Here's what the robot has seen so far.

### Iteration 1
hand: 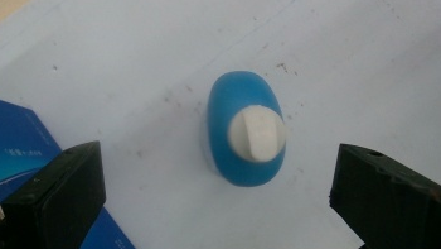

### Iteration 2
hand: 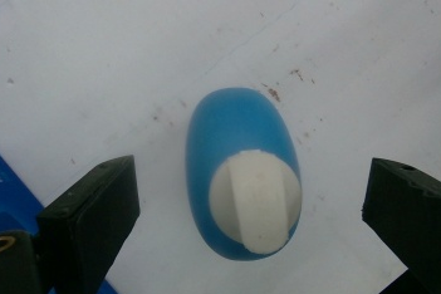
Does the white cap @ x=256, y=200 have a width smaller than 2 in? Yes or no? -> Yes.
